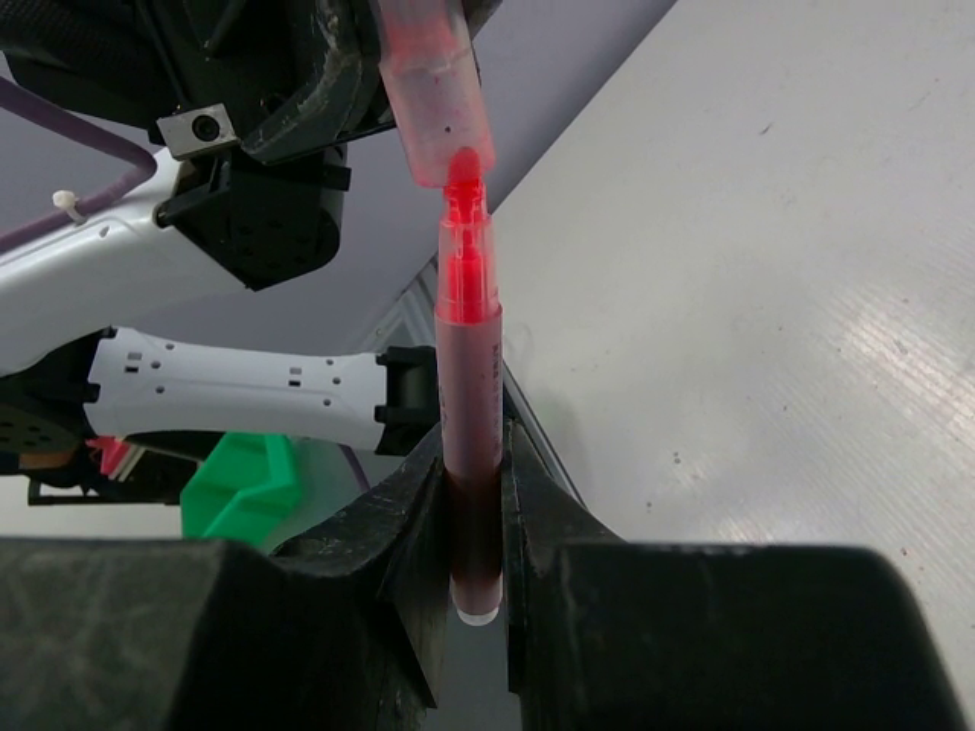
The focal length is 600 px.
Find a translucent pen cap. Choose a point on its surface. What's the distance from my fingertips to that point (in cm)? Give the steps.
Where the fingertips would meet: at (478, 437), depth ≈ 14.9 cm
Translucent pen cap: at (428, 67), depth ≈ 7.4 cm
Ahead = object depth - fingertip depth = 7.4 - 14.9 = -7.5 cm
Right of the fingertips ≈ -0.4 cm
Down from the fingertips ≈ -5.5 cm
Distance = √(ahead² + right² + down²) = √((-7.5)² + (-0.4)² + (-5.5)²) = 9.3 cm
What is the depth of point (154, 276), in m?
0.29
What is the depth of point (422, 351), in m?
0.48
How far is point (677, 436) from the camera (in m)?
0.45
